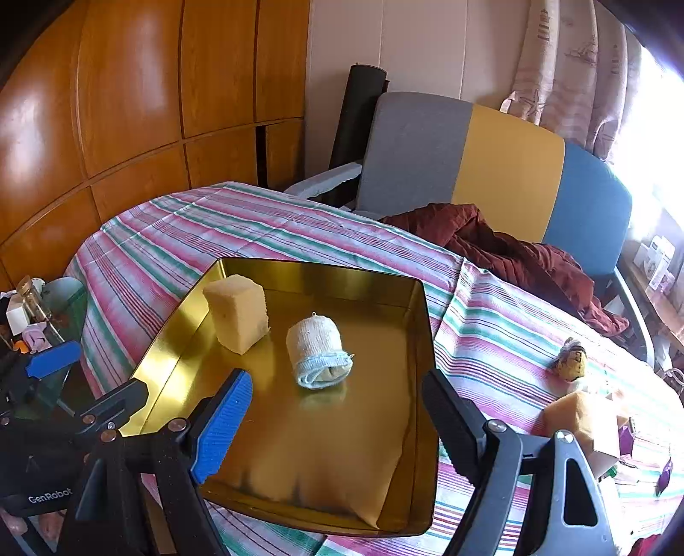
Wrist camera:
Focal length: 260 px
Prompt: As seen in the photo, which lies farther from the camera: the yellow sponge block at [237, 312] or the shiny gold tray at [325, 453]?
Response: yellow sponge block

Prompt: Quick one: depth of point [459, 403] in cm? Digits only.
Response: 8.4

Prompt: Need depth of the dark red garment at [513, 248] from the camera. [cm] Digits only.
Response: 49.2

